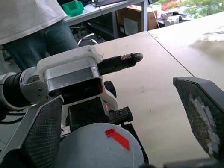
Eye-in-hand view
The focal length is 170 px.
> the camera and the person at 24,8 less than 2m apart?
A. No
B. Yes
B
> the camera and the spot at 161,48 less than 1m apart?
A. Yes
B. No
A
> the camera and the spot at 196,72 less than 0.22m apart?
A. No
B. Yes
A
> the camera and the spot at 216,47 less than 0.19m apart?
A. No
B. Yes
A
> the camera and the spot at 0,162 less than 0.027m apart?
A. No
B. Yes
A
> the camera and the spot at 138,85 less than 0.23m apart?
A. Yes
B. No
B
> Which sits closer to the camera, the spot at 211,41 or the spot at 98,120, in this frame?
A. the spot at 98,120
B. the spot at 211,41
A
